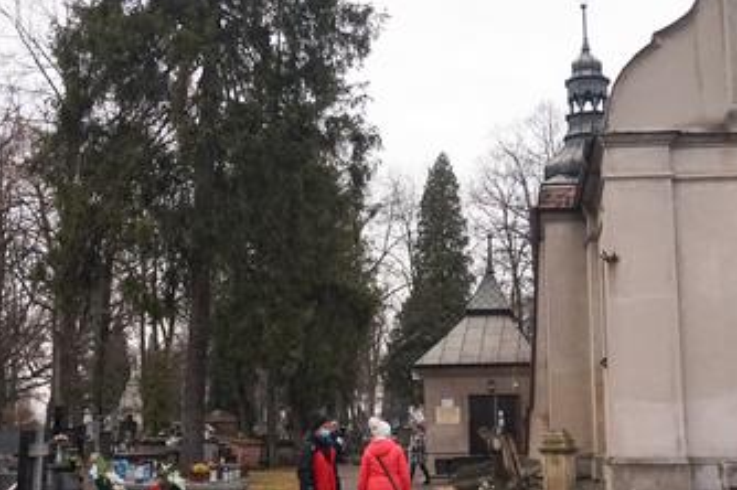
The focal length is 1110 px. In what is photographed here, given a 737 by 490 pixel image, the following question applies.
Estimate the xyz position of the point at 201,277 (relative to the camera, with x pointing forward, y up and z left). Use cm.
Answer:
(2075, -59, 306)

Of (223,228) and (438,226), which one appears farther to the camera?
(438,226)

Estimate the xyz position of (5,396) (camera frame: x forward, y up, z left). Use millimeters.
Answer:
(33097, -4399, 10536)

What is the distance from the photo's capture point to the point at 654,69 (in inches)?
758

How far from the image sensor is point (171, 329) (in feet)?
78.8

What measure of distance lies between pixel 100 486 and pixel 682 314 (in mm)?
9931

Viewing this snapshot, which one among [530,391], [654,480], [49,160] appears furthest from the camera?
[530,391]

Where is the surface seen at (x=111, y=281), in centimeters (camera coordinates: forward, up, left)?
(2162, -70, 490)

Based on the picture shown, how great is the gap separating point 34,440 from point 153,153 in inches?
316

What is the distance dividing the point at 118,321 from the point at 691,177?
595 inches

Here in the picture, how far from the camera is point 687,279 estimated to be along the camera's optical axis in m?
18.6

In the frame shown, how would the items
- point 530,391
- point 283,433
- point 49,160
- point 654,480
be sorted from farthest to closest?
point 283,433
point 530,391
point 49,160
point 654,480

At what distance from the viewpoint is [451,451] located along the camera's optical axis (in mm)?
35415

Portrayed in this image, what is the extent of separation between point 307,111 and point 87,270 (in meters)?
5.10

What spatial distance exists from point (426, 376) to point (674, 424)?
18.6 m

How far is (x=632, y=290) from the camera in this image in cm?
1850

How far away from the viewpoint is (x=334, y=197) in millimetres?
21694

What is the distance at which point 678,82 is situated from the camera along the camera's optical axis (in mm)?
19263

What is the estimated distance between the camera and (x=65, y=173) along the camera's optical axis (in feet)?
70.2

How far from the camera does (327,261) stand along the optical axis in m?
22.9

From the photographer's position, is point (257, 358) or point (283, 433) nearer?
point (257, 358)

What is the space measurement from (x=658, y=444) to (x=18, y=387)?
943 inches

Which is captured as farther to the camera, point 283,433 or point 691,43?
point 283,433
